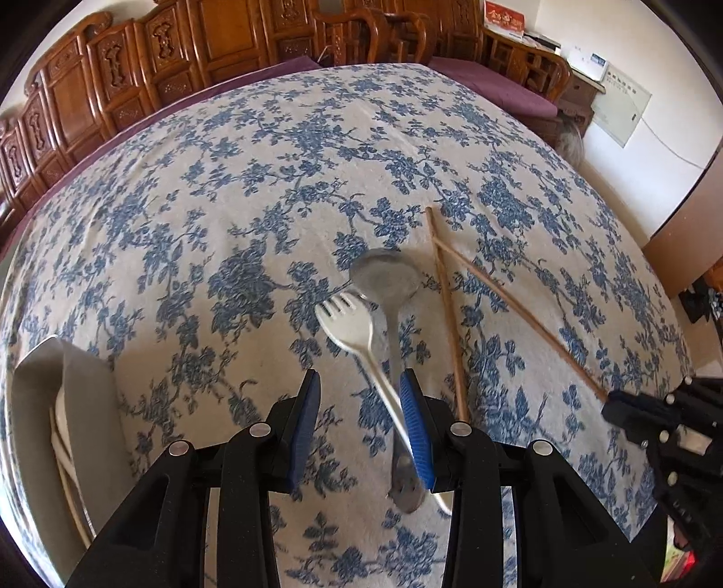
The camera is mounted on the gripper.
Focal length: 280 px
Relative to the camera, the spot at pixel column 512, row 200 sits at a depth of 22 cm.
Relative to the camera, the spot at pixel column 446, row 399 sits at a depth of 15 cm.
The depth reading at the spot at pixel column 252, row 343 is 16 cm.
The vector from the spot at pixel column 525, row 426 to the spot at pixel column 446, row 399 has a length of 6 cm.
